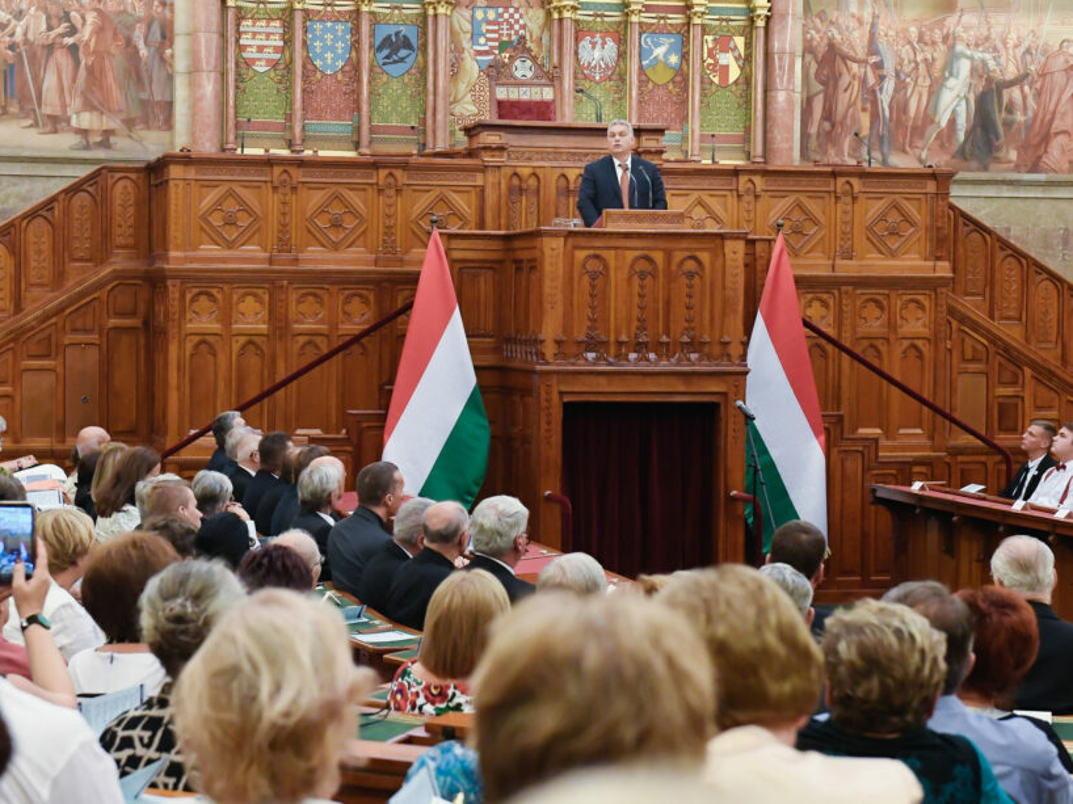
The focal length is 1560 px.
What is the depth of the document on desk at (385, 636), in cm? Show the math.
Edges: (351, 639), (420, 636)
Real size: about 28.0 cm
Apparent size = sqrt((420 - 351)^2 + (639 - 636)^2) = 69 px
Distance from the camera = focal length * real size / apparent size = 1560 * 28.0 / 69 = 633.0 cm
